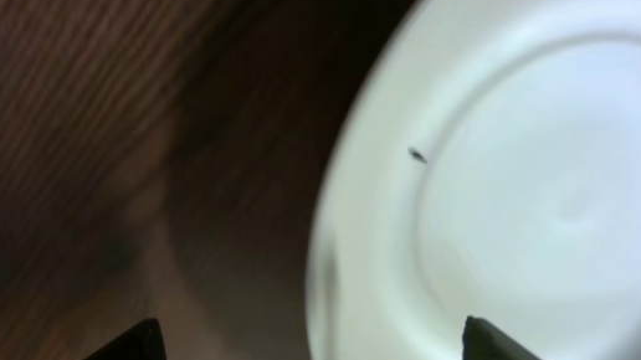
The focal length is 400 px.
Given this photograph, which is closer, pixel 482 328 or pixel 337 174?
pixel 482 328

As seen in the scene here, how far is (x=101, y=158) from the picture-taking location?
0.391 ft

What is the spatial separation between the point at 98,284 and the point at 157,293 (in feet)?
0.063

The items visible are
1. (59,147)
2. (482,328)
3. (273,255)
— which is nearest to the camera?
(482,328)

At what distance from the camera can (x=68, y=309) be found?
132 mm

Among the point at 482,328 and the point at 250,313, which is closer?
the point at 482,328

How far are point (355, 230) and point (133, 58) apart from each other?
8.6 centimetres

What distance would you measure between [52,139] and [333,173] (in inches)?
3.36

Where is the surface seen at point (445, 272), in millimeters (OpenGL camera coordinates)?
(46, -34, -149)

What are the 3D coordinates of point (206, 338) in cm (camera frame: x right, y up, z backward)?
(-4.2, -5.8, -14.4)

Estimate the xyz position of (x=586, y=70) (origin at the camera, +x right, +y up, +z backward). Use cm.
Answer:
(8.6, 3.5, -13.3)

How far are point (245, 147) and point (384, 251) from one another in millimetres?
60

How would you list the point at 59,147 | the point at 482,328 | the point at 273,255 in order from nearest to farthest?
1. the point at 482,328
2. the point at 59,147
3. the point at 273,255

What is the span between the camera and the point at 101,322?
0.445 feet

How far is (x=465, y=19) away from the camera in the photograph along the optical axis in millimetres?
122

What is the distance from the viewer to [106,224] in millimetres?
126

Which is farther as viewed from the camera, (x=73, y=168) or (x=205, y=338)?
(x=205, y=338)

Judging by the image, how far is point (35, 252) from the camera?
0.410 ft

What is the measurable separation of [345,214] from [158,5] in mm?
83

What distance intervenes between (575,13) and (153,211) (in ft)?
0.475

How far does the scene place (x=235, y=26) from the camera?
114 mm

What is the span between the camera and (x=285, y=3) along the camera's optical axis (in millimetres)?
114

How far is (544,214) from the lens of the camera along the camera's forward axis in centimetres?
14.8
